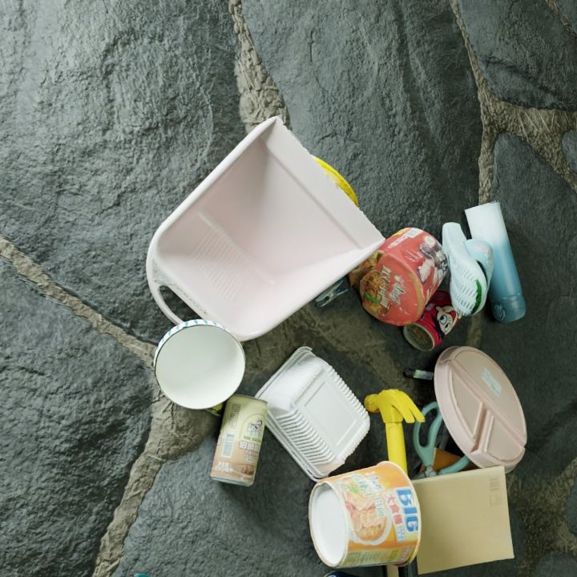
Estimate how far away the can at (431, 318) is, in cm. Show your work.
Edges: (449, 295), (406, 341)
Real span across the view ~ 10.5 cm
Span in the image = sqrt((449 - 406)**2 + (341 - 295)**2) = 63 px
Focal length ~ 740 px
Depth = focal length * real span / span in the image = 740 * 10.5 / 63 = 123.3 cm
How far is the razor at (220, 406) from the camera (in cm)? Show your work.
Edges: (243, 344), (211, 414)
Real span across the view ~ 10.7 cm
Span in the image = sqrt((243 - 211)**2 + (414 - 344)**2) = 77 px
Depth = focal length * real span / span in the image = 740 * 10.7 / 77 = 102.8 cm
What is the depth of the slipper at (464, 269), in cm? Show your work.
Edges: (457, 223), (470, 316)
Real span across the view ~ 15.5 cm
Span in the image = sqrt((470 - 457)**2 + (316 - 223)**2) = 94 px
Depth = focal length * real span / span in the image = 740 * 15.5 / 94 = 122.0 cm
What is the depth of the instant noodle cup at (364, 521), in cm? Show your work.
Edges: (308, 514), (420, 514)
Real span across the view ~ 16.0 cm
Span in the image = 420 - 308 = 112 px
Depth = focal length * real span / span in the image = 740 * 16.0 / 112 = 105.7 cm
